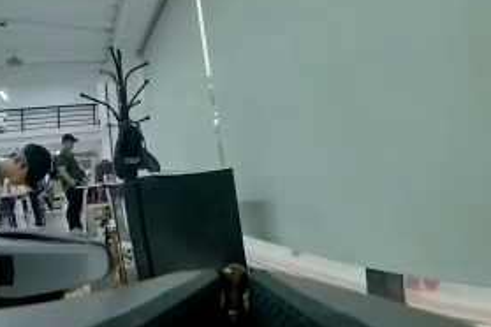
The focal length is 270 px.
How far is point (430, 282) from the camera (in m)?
0.788
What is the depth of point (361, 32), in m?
0.698
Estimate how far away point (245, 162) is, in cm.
129.5
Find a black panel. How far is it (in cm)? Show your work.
Location: (182, 222)
Endpoints: (128, 229), (239, 215)
Span in the image = √((239 - 128)² + (229 - 215)²) = 112 px
Physical span ≈ 38.7 cm
Depth = focal length × physical span / span in the image = 270 × 38.7 / 112 = 93.3 cm
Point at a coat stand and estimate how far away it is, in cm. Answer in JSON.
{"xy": [120, 94], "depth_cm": 130.1}
